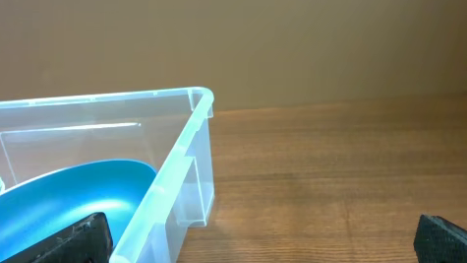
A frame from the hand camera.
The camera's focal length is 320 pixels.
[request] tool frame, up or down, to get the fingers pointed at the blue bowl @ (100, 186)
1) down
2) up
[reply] 1) down
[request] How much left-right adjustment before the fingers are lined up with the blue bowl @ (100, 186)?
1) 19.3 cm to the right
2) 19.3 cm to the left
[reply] 2) 19.3 cm to the left
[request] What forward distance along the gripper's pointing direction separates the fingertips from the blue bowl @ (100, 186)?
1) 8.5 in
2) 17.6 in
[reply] 1) 8.5 in
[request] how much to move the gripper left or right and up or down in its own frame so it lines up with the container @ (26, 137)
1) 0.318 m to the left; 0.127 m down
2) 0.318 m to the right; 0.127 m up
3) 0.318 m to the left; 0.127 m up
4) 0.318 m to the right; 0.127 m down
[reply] 1) 0.318 m to the left; 0.127 m down
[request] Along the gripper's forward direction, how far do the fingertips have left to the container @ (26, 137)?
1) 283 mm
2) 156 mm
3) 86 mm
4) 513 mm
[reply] 1) 283 mm
